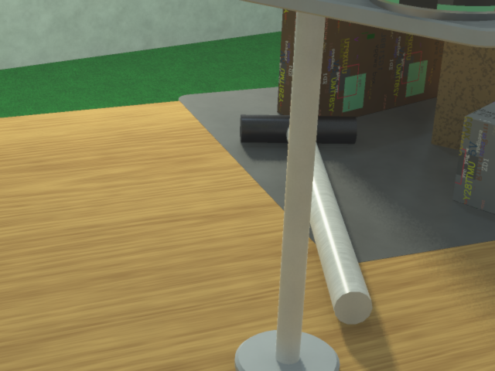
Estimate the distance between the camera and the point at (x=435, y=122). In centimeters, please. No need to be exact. 89
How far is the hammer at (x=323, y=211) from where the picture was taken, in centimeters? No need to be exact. 69
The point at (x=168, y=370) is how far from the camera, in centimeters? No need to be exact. 54
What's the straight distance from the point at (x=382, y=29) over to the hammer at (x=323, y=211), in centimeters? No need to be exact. 31
